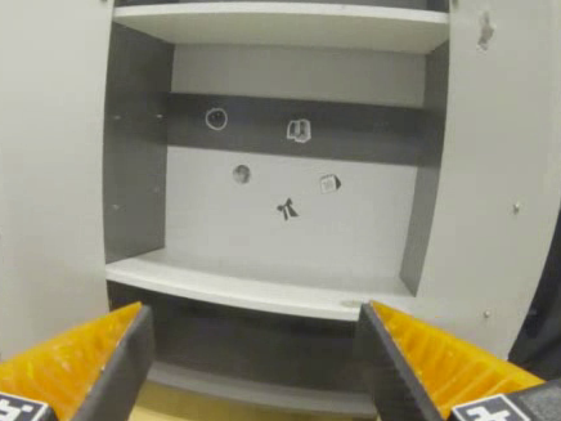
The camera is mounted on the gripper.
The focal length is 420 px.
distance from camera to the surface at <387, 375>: 4.6in.
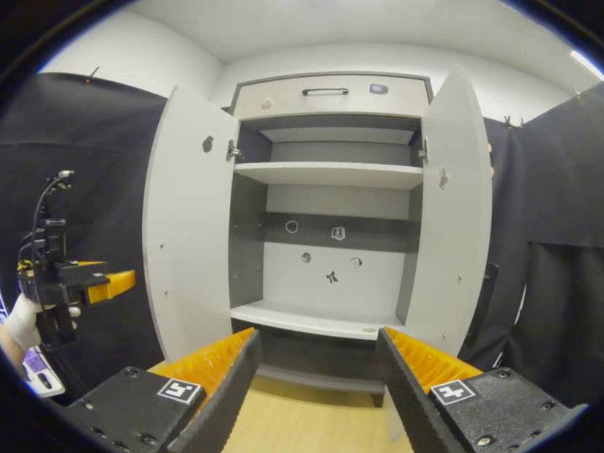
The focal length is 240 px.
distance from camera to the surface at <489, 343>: 31.9in.
